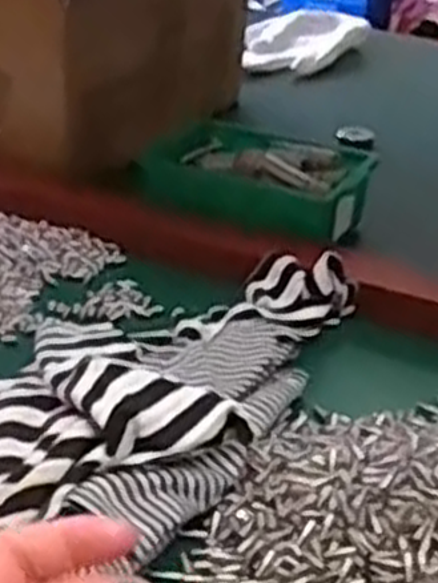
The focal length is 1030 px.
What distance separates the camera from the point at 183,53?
87.1 cm

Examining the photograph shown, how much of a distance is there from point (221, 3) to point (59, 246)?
0.296 meters

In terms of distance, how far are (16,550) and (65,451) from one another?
5.55 inches

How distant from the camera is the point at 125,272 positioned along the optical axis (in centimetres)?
69.8

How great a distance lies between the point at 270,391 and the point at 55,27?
328 mm

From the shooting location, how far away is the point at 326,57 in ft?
3.655

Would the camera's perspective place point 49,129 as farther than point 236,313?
Yes

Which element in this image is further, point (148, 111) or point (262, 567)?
point (148, 111)

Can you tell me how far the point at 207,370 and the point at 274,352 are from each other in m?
0.060

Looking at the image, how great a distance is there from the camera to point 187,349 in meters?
0.562

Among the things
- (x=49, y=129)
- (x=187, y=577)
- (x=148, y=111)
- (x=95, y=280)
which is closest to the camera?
(x=187, y=577)

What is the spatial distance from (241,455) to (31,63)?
394mm

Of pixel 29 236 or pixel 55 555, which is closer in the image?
pixel 55 555

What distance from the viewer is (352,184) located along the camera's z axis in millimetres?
729

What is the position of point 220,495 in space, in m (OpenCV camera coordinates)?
(0.001, 0.095, 0.476)

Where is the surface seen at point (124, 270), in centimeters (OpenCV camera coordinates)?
(-6.4, -1.4, 69.8)

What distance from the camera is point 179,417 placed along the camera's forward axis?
47.0 centimetres

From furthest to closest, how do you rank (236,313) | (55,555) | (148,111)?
1. (148,111)
2. (236,313)
3. (55,555)

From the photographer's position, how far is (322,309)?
2.058 feet

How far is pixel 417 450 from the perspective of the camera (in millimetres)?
506

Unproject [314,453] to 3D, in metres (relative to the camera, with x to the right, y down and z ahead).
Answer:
(0.047, 0.080, 0.507)

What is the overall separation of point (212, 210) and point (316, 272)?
0.113 metres

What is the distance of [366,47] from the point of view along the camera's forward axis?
1.147 m
